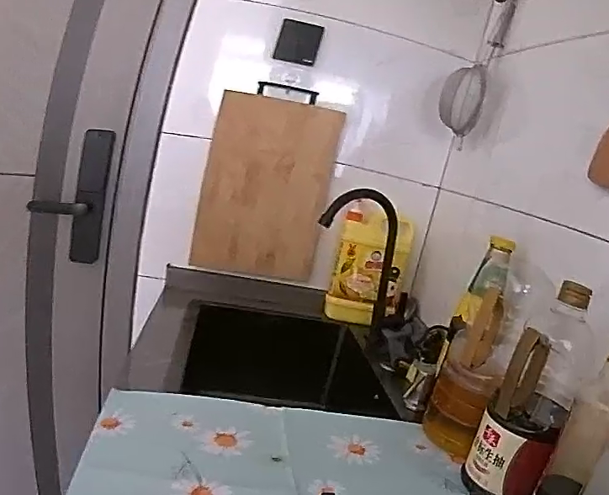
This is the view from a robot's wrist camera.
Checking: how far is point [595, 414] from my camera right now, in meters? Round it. 0.41 meters
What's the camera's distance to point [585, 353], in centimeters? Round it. 46 centimeters
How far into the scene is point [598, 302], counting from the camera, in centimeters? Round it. 53 centimeters
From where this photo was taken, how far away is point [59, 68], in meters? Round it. 0.99 meters
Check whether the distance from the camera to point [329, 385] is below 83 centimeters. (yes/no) No
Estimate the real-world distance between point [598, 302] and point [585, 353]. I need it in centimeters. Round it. 10 centimeters
